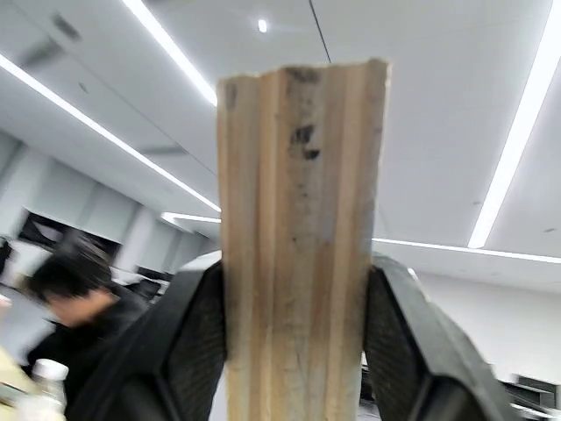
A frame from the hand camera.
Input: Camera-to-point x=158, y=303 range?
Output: 6.5 cm.
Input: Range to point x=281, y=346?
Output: 8.1 cm.
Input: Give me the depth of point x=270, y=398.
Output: 8.5 cm.
